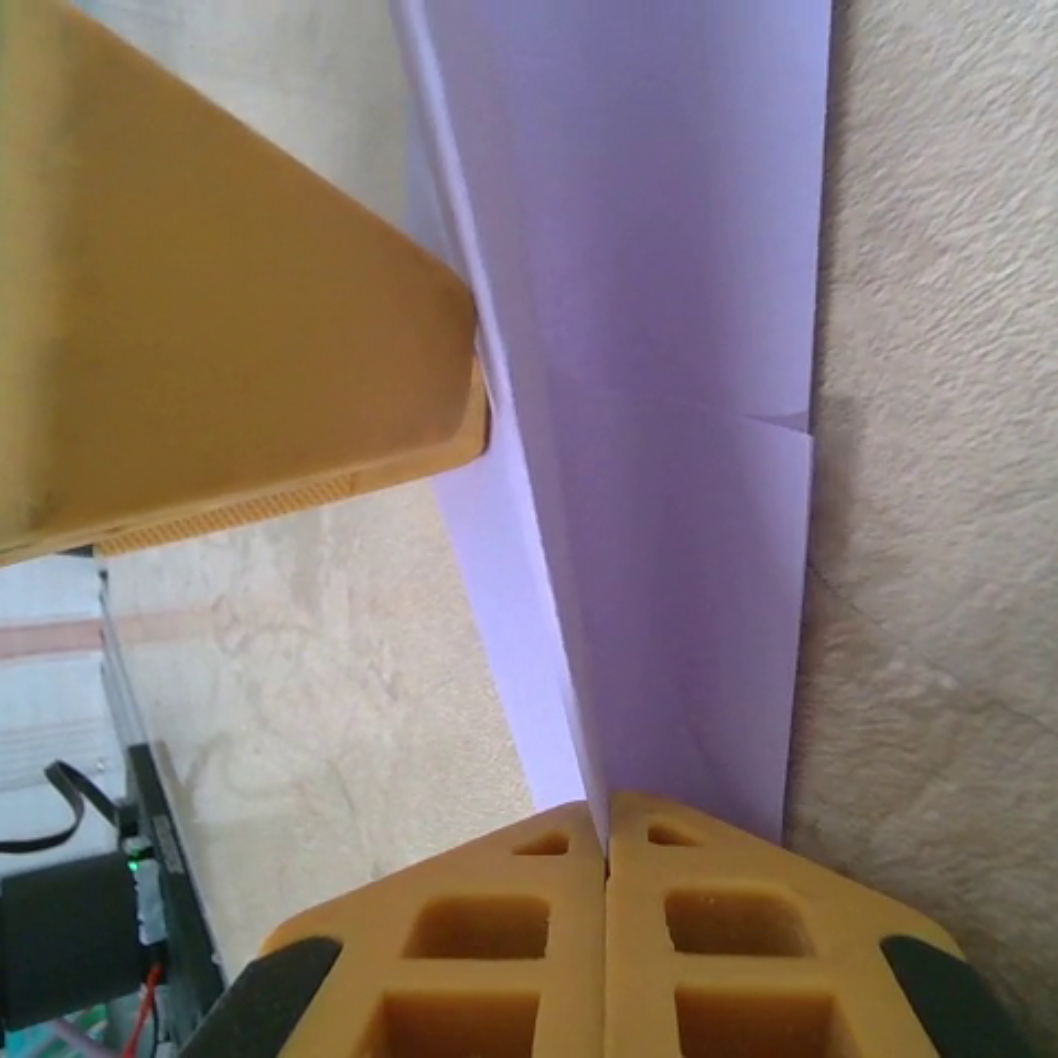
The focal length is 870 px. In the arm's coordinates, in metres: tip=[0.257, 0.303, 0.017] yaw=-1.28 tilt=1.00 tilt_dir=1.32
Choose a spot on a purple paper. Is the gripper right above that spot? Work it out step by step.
Purple paper: at (657, 331)
Where the gripper would land: (674, 819)
Offset right in the picture: about 0.007 m
Offset up in the picture: about 0.053 m
Picture right, in the arm's axes = (cos(yaw), sin(yaw)) = (cos(-1.28), sin(-1.28)) = (0.287, -0.958)
Picture up, in the arm's axes = (-sin(yaw), cos(yaw)) = (0.958, 0.287)
Move = offset right * picture right + offset up * picture up = 0.007 * (0.287, -0.958) + 0.053 * (0.958, 0.287) = (0.053, 0.009) m
Target = tip + move = (0.257, 0.303) + (0.053, 0.009) = (0.310, 0.312) m
Distance to move = sqrt(0.053^2 + 0.009^2) = 0.054 m
Lined up (within 0.02 m)? 0.054 >= 0.02, so no
